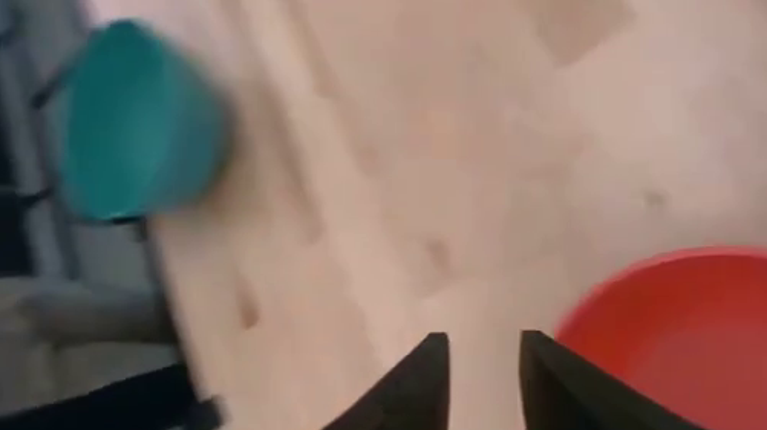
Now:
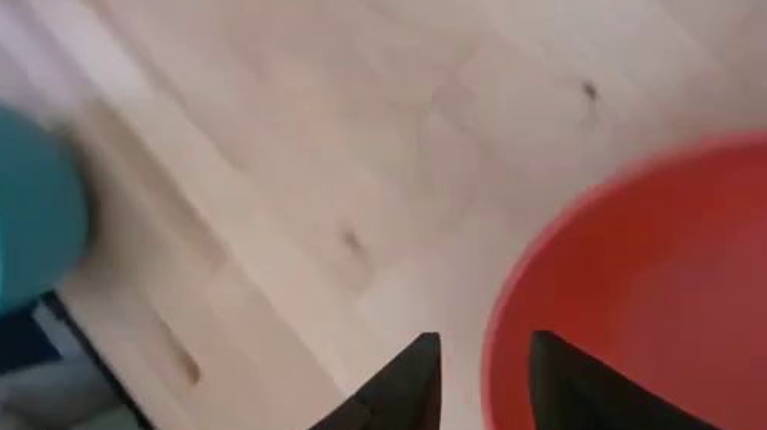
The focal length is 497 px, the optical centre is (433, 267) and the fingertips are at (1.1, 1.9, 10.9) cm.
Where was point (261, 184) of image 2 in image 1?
[378, 188]
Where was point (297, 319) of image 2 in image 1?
[366, 299]
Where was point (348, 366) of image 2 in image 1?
[395, 349]
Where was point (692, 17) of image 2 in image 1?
[740, 170]
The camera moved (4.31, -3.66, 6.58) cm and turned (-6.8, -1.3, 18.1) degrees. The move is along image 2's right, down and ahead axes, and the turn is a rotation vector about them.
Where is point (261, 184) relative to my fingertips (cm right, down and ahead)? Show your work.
Same point in image 1: (378, 188)
Lens distortion: small
Corrected for the turn = (378, 188) rotated by (6.8, 1.3, -18.1) degrees = (356, 147)
Shift in x = 356 - 261 = 95 px
Pixels from centre = 356 - 433 = -77 px
Depth = (focal length * move right - pixels from centre * move ahead) / shift = (497 * 4.31 - (-77) * 6.58) / 95 = (2142.07 - (-506.66)) / 95 = 2648.73 / 95 = 27.9 cm
Right of the camera = (x - centre x) * depth / focal length = (261 - 433) * 27.9 / 497 = -9.7 cm
Down from the camera = (y - centre y) * depth / focal length = (184 - 267) * 27.9 / 497 = -4.7 cm
From the fingertips = (right, down, depth) - fingertips = (-9.7, -4.7, 27.9) - (1.1, 1.9, 10.9) = (-10.8, -6.6, 17.0) cm
Is that point where the fingertips would close? no
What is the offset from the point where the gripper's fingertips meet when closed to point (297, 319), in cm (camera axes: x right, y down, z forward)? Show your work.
Same point in image 1: (366, 299)
Lens distortion: small
Corrected for the turn = (366, 299) rotated by (6.8, 1.3, -18.1) degrees = (381, 258)
Shift in x = 381 - 297 = 84 px
Pixels from centre = 381 - 433 = -52 px
Depth = (focal length * move right - pixels from centre * move ahead) / shift = (497 * 4.31 - (-52) * 6.58) / 84 = (2142.07 - (-342.16)) / 84 = 2484.23 / 84 = 29.6 cm
Right of the camera = (x - centre x) * depth / focal length = (297 - 433) * 29.6 / 497 = -8.1 cm
Down from the camera = (y - centre y) * depth / focal length = (319 - 267) * 29.6 / 497 = 3.1 cm
From the fingertips = (right, down, depth) - fingertips = (-8.1, 3.1, 29.6) - (1.1, 1.9, 10.9) = (-9.2, 1.2, 18.7) cm
Is that point where the fingertips would close? no
